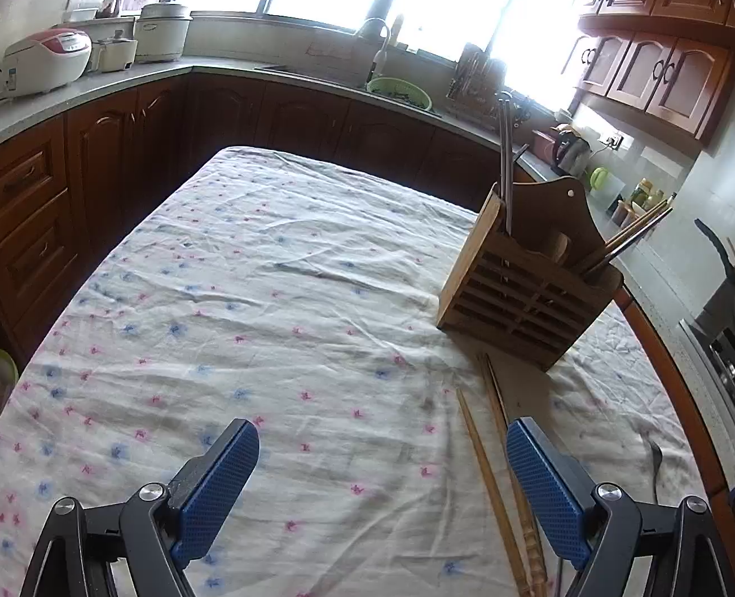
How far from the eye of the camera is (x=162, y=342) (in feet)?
0.755

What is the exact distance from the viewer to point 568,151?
130.7 cm

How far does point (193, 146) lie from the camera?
51.75 inches

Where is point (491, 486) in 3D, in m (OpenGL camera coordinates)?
(0.092, -0.139, -0.220)

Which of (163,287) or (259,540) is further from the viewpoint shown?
(163,287)

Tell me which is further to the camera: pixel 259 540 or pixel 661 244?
pixel 661 244

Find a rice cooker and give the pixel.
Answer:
(47, 61)

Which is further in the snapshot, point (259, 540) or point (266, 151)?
point (266, 151)

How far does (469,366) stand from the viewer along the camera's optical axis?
1.019ft

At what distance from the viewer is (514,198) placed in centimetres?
30.7

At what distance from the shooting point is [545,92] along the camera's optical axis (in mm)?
1668

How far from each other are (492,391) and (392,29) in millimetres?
1859

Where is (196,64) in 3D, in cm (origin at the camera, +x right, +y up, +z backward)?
(-74.2, 102.7, -111.9)

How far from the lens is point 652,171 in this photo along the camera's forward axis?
1.071m

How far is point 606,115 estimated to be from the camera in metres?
1.420

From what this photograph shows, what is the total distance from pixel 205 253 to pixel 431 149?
4.031 feet

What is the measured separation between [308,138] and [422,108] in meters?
0.533

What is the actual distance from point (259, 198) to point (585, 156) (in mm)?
1535
